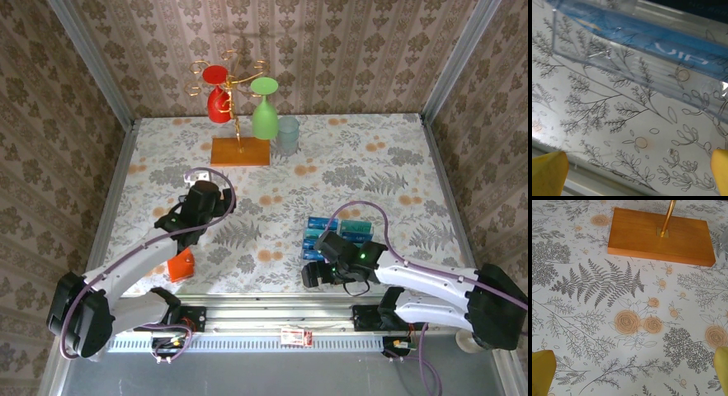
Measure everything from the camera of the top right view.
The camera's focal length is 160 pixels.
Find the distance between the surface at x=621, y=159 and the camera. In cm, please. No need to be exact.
12 cm from the camera.
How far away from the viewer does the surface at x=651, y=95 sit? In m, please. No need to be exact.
It's 0.10 m away.
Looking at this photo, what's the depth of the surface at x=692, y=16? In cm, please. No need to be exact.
8 cm.
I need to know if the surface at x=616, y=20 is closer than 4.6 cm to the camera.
no
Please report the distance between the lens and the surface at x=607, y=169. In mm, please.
The camera is 129 mm from the surface at x=607, y=169.
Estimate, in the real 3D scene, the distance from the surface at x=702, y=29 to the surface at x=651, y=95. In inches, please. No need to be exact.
About 2 in, straight-line.
